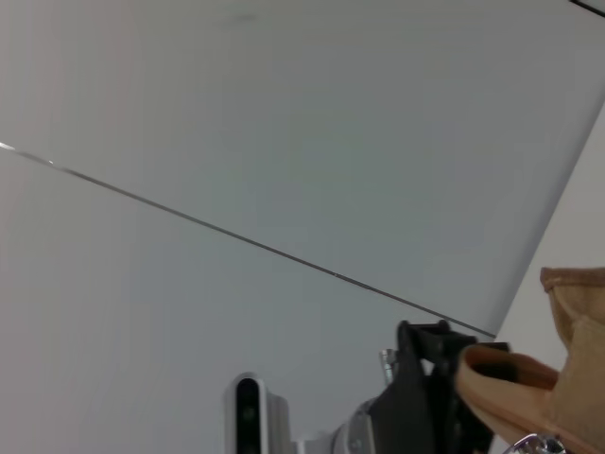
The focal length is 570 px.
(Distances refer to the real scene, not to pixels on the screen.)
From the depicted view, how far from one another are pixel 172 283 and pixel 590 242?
454mm

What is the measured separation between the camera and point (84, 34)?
620mm

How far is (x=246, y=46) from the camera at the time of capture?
63.4 centimetres

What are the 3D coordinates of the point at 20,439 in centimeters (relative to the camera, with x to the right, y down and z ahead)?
(-34.0, 24.9, 68.1)

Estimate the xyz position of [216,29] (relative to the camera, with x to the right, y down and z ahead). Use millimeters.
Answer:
(-100, -217, 629)

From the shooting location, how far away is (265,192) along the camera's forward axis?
2.167 ft

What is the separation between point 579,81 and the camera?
66.7 cm

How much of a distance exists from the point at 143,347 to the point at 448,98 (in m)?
0.458

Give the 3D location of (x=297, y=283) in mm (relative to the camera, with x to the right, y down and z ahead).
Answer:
(-14, 66, 680)

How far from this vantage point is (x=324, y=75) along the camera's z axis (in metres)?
0.646

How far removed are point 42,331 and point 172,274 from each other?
0.530 feet

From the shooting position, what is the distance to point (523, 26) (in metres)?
0.653

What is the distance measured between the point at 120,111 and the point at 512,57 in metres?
0.445

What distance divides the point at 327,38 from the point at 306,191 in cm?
17.2

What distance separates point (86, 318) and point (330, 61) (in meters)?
0.405

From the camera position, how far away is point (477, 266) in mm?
695

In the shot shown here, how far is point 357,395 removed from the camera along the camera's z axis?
707 millimetres

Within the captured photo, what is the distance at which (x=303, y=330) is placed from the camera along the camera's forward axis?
27.14 inches
